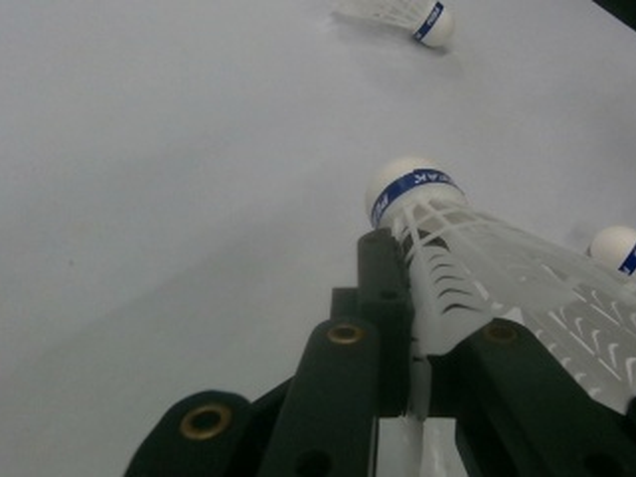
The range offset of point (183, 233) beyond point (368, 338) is eleven centimetres.
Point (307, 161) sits twenty-two centimetres from the camera.
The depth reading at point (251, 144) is twenty-one centimetres.
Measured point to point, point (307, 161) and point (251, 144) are three centimetres apart.
